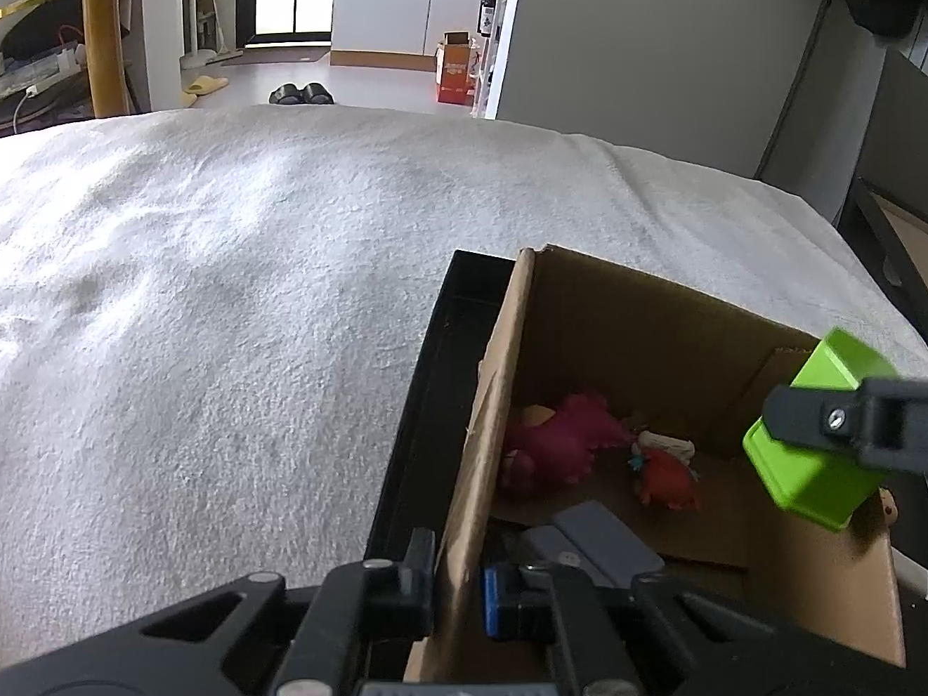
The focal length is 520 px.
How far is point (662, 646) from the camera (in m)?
0.074
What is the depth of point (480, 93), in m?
1.694
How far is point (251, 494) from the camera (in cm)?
22.7
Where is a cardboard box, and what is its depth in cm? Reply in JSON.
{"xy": [454, 54], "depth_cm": 177.1}
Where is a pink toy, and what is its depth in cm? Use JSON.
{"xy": [548, 447], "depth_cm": 21.5}
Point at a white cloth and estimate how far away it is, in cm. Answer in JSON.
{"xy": [166, 323], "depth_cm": 29.3}
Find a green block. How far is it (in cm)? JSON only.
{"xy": [821, 488], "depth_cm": 13.9}
